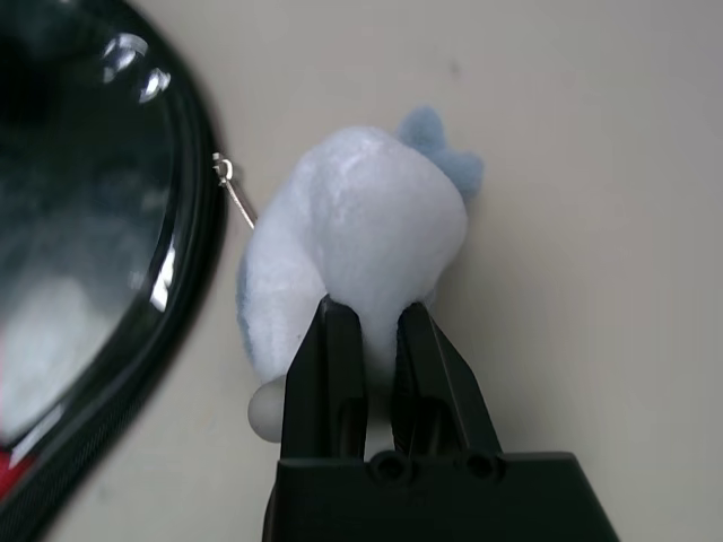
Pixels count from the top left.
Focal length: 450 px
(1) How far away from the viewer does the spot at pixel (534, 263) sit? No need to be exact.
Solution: 20 cm
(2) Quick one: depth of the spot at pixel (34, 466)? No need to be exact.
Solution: 16 cm
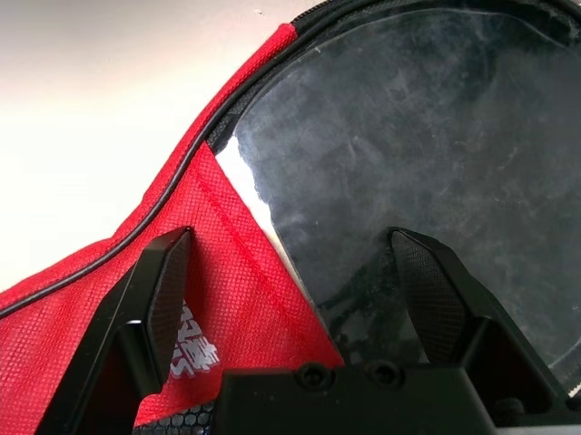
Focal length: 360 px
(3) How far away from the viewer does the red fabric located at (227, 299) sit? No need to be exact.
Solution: 13 cm
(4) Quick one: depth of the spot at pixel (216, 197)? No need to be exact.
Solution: 14 cm
